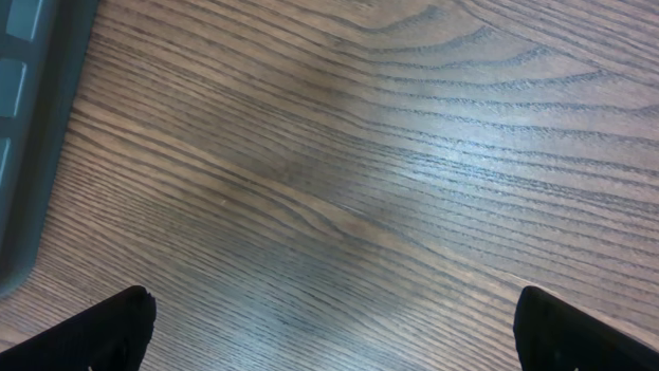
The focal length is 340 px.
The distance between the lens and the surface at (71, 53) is 18.6 cm.
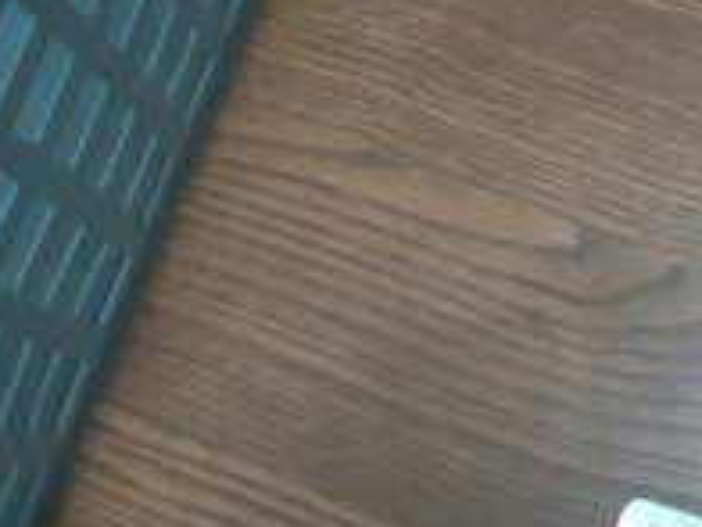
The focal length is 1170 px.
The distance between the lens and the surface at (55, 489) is 42.7 cm.
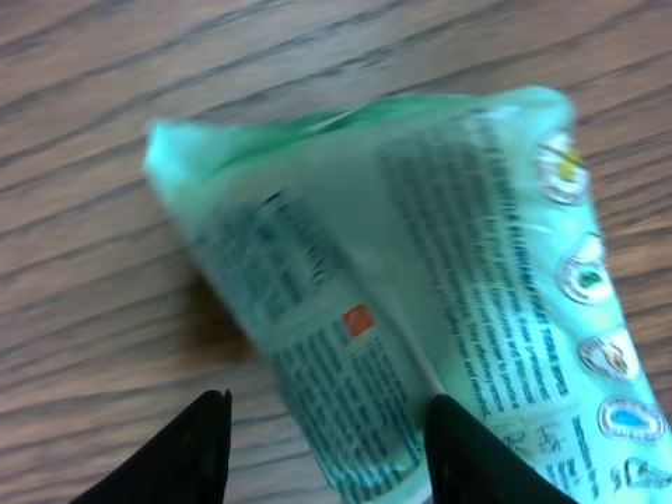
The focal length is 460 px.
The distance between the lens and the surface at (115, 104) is 10.1 cm.
